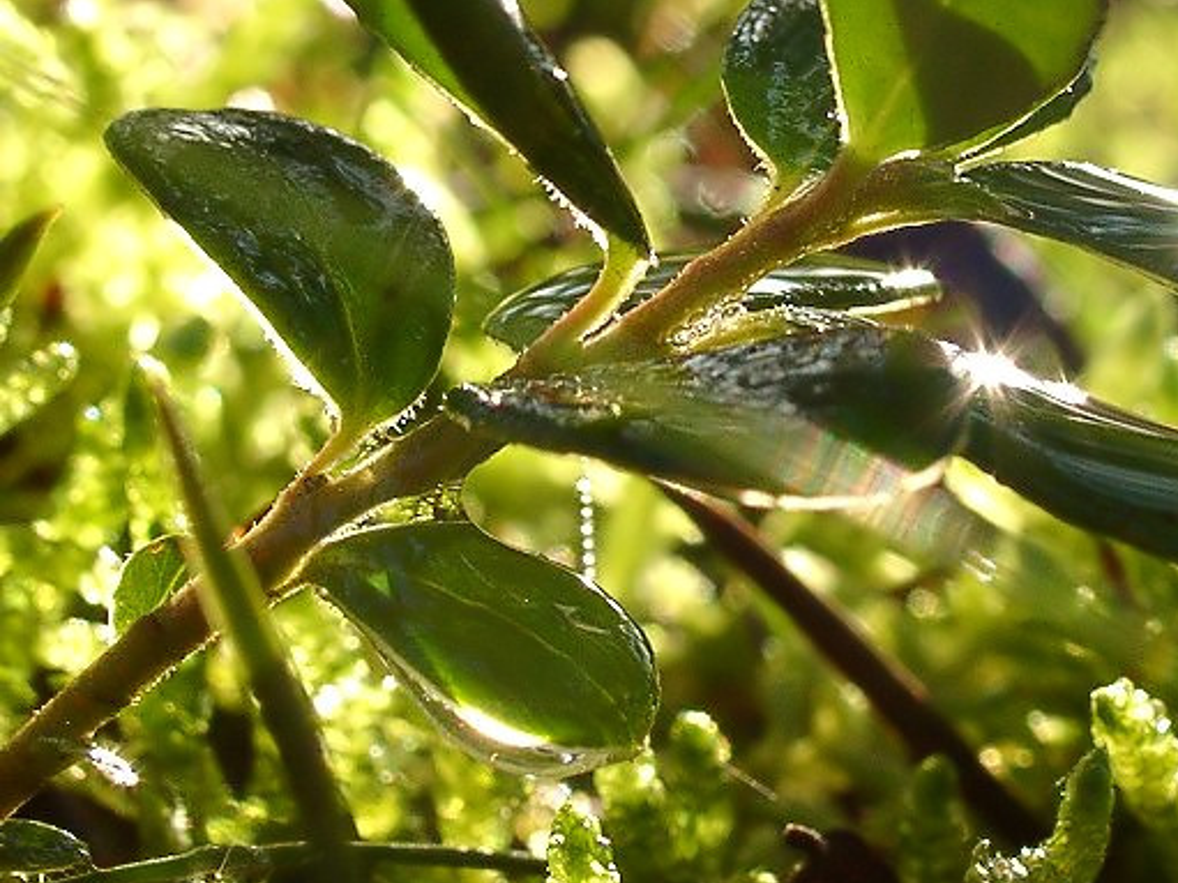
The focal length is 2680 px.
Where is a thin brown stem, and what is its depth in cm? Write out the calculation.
Location: (865, 667)
Edges: (671, 487), (1040, 838)
Apparent size = √((1040 - 671)² + (838 - 487)²) = 509 px
Actual size ≈ 2.0 cm
Depth = focal length · actual size / apparent size = 2680 · 2.0 / 509 = 10.5 cm
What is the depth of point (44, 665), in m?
0.10
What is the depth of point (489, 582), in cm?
7.6
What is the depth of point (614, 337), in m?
0.08
